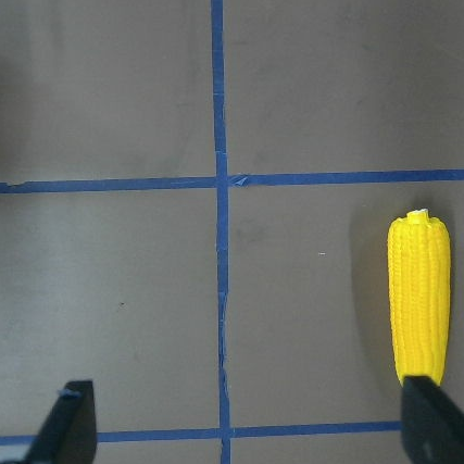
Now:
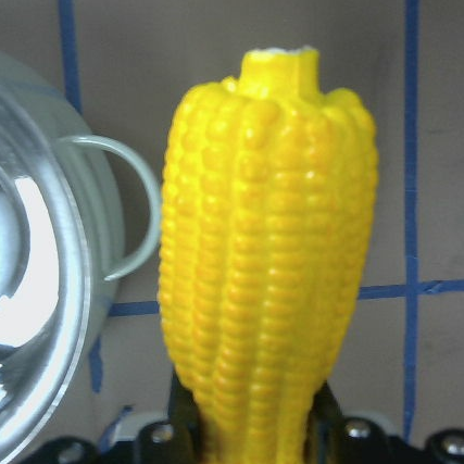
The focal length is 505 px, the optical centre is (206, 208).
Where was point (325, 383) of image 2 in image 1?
on the gripper
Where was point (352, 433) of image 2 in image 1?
on the gripper
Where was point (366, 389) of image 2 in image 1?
[184, 269]
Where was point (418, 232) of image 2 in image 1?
[226, 130]
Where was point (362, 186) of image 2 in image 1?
moved
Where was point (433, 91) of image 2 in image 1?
[235, 8]
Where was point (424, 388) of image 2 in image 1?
[236, 271]
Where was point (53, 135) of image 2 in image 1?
out of view
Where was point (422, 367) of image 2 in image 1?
[233, 252]
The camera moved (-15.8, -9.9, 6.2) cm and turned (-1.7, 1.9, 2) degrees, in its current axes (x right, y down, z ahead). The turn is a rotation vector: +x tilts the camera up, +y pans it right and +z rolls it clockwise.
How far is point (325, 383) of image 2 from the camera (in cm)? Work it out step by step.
Match in image 1: it moves with the camera, so can't triangulate
Estimated depth ≈ 13.7 cm
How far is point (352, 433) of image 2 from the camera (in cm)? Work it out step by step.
Match in image 1: it moves with the camera, so can't triangulate
Estimated depth ≈ 11.1 cm
